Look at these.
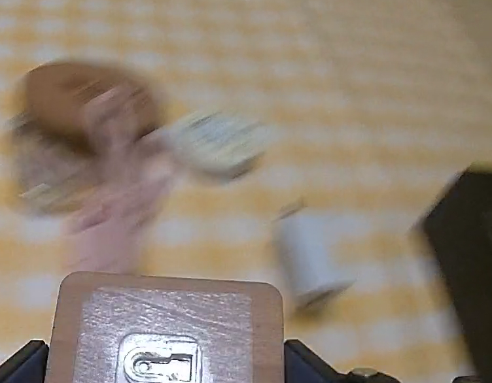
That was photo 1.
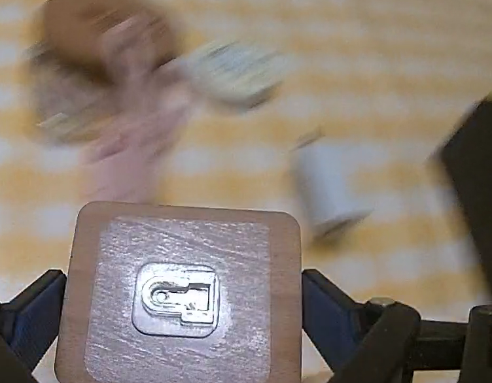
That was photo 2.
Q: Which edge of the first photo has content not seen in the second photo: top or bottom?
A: top
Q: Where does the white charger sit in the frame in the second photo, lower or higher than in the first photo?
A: higher
